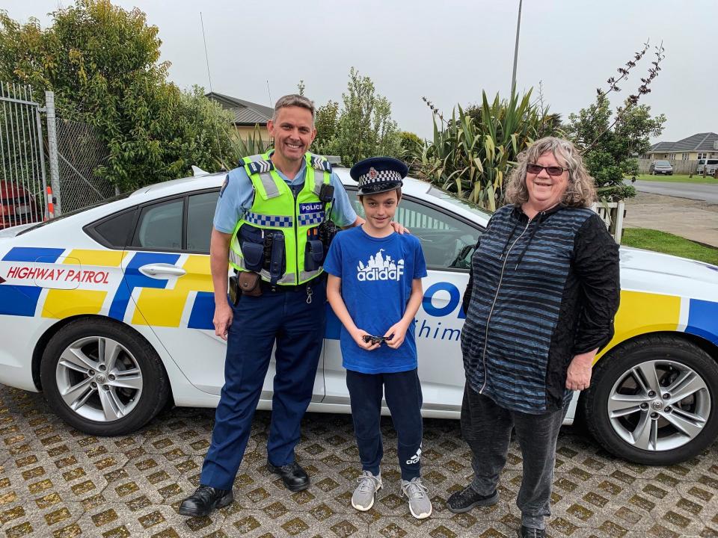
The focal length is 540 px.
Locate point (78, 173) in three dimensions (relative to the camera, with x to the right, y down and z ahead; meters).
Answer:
(-4.16, -1.41, 7.98)

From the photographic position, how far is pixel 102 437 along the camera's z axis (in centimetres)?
300

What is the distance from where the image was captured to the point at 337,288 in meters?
2.34

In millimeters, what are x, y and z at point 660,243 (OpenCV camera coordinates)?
(5503, -458, 9844)

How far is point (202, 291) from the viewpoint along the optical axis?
9.08ft

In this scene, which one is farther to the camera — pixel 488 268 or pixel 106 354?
pixel 106 354

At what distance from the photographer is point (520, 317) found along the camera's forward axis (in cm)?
197

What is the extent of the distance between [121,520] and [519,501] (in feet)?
5.59

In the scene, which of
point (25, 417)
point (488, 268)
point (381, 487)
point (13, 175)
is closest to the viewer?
point (488, 268)

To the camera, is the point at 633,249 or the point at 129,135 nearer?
the point at 633,249

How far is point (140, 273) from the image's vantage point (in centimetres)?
281

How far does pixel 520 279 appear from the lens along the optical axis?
1954 mm

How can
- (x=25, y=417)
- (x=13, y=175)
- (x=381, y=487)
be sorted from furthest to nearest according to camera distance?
(x=13, y=175), (x=25, y=417), (x=381, y=487)

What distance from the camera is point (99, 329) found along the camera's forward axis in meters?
2.84

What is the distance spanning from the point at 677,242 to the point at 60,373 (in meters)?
10.5

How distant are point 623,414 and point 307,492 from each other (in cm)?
163

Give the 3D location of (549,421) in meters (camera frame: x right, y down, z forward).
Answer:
(0.72, 0.57, 2.03)

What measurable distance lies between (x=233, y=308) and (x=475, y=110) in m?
7.22

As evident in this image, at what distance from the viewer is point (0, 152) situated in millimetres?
7039

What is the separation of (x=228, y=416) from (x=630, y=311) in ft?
6.43

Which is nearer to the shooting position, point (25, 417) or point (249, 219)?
point (249, 219)

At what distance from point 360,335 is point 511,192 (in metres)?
0.83

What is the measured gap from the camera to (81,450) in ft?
9.44
